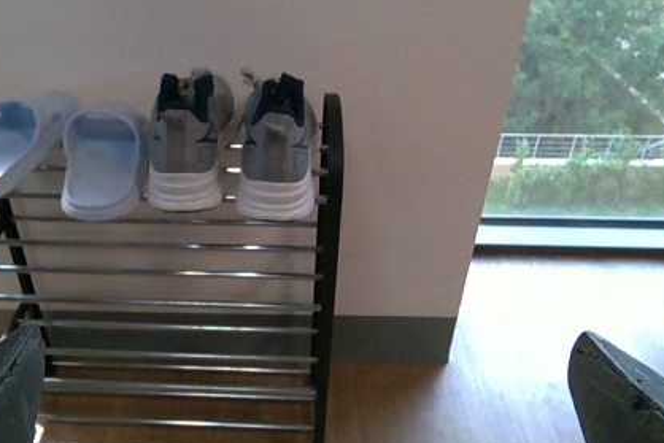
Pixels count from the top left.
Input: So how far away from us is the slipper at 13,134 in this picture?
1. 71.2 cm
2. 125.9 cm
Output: 1. 71.2 cm
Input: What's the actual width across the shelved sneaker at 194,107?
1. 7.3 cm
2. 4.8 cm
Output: 1. 7.3 cm
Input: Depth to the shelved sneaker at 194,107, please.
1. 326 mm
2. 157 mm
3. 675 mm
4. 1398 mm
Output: 3. 675 mm
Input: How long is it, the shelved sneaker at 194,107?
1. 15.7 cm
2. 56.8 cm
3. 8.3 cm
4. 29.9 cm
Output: 1. 15.7 cm
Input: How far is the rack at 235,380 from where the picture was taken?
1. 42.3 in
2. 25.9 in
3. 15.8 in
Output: 1. 42.3 in
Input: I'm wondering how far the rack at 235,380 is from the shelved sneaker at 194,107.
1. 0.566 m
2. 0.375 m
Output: 1. 0.566 m
